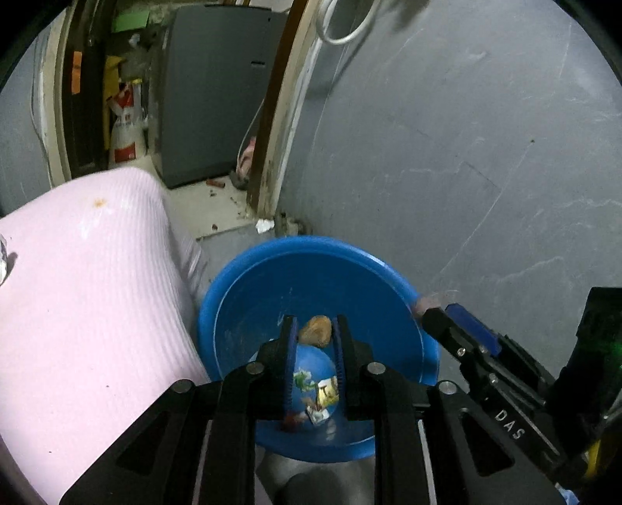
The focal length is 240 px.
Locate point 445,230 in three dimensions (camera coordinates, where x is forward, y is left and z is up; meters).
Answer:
(0.524, -0.330, 0.079)

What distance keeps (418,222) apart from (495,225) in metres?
0.213

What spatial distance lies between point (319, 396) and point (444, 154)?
0.600 m

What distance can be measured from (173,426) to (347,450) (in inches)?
7.16

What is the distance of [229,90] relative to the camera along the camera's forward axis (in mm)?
768

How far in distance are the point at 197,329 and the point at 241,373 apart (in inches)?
6.05

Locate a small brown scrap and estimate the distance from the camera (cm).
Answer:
[316,330], 12.1 cm

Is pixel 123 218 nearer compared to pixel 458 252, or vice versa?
pixel 123 218

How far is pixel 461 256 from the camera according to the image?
506mm

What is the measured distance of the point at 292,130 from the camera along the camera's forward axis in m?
0.709

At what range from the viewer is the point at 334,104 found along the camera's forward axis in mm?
652

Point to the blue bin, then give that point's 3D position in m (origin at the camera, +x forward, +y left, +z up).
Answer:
(233,310), at (0.286, 0.100, -0.062)

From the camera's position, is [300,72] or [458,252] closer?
[458,252]

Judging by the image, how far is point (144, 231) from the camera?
152 mm

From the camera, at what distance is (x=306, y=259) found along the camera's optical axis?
1.075 feet

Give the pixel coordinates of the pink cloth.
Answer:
(77,292)

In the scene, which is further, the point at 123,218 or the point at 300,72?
the point at 300,72

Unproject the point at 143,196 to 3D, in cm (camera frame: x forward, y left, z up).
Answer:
(18.0, 16.3, 6.3)

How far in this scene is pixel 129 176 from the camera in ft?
0.617

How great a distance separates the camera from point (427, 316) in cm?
14.4
